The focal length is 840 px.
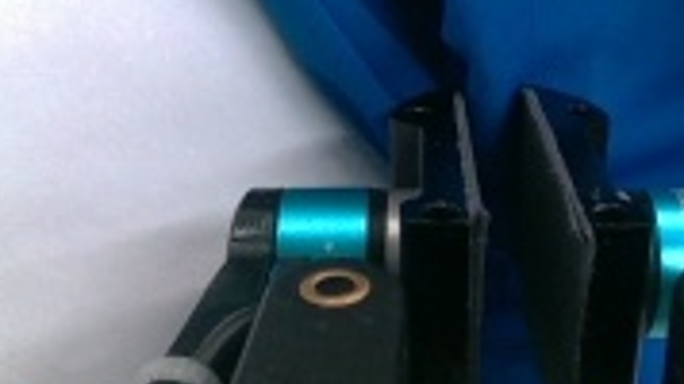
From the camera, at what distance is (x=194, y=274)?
0.100 metres

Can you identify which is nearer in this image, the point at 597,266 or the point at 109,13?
the point at 597,266

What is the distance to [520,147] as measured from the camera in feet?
0.331

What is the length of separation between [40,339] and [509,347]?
0.051 meters

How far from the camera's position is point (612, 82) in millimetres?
123

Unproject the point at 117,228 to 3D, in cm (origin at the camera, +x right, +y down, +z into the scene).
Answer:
(-2.6, 0.4, 9.9)

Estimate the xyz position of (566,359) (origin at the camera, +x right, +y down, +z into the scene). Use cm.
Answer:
(2.3, 1.7, 8.5)

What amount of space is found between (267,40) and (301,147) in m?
0.015

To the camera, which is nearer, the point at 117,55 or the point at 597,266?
the point at 597,266

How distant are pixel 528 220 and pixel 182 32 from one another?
0.052 m

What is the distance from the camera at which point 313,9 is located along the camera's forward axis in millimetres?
100

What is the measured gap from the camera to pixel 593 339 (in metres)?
0.082

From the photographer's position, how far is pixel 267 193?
8.5 cm

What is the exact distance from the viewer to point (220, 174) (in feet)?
0.348

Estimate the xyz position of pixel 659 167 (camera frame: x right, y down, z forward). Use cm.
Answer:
(4.9, -0.4, 12.4)

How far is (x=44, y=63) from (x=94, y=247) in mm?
25

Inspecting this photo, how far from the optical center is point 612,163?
119mm

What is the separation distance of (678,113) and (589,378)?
0.062 m

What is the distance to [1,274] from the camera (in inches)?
3.65
